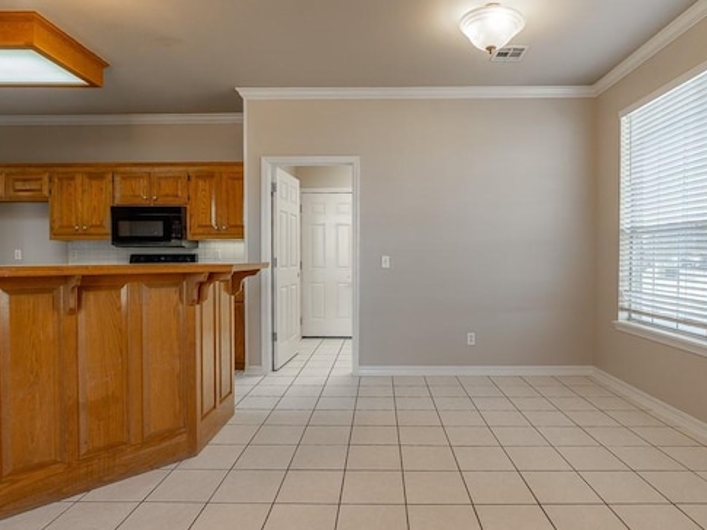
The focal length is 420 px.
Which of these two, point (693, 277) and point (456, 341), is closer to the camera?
point (693, 277)

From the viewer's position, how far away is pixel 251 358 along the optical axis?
13.5 feet

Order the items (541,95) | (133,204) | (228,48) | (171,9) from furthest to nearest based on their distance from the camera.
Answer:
(133,204)
(541,95)
(228,48)
(171,9)

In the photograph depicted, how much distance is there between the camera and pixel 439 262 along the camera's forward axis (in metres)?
3.93

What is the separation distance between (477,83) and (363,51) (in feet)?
3.91

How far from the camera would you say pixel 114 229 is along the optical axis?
174 inches

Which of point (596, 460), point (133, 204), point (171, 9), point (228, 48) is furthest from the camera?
point (133, 204)

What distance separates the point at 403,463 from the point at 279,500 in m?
0.69

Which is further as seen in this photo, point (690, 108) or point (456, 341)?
point (456, 341)

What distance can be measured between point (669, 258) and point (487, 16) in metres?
2.08

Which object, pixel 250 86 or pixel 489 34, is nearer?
pixel 489 34

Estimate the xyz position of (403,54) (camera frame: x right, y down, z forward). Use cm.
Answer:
(39, -163, 319)

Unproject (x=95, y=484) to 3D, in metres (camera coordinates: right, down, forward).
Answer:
(-1.25, 1.07, 2.10)

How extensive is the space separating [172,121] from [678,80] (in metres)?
4.76

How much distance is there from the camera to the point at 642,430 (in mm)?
2632

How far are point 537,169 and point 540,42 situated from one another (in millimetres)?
1196

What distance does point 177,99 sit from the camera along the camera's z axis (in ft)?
14.0

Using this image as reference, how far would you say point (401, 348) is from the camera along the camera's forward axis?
13.0 feet

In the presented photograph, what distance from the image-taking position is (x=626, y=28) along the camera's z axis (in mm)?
2769

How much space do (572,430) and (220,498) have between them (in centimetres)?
216

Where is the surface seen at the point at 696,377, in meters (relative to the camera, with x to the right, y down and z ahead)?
(2.20, 0.72, 2.57)

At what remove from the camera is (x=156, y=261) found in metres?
4.64

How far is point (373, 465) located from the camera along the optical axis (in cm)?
227
